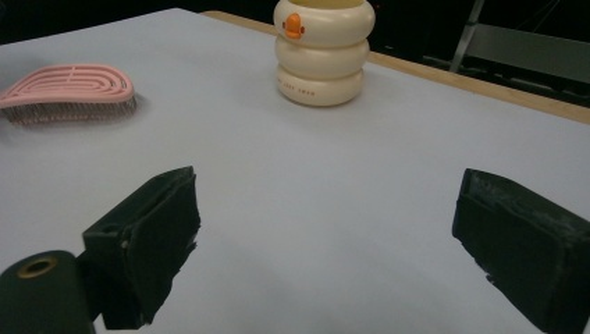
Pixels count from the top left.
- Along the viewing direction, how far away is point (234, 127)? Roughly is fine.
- 12 in.
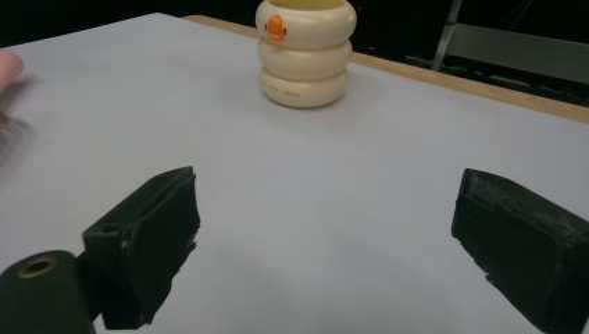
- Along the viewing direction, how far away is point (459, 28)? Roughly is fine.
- 57 in.
